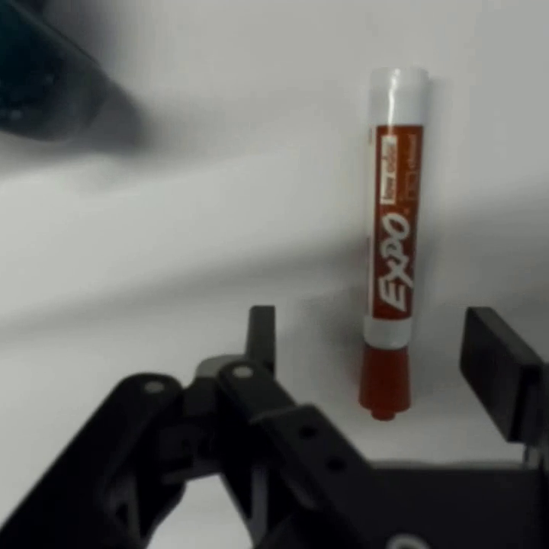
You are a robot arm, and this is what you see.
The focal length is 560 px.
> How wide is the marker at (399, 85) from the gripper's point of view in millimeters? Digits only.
16
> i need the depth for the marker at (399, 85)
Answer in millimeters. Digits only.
188
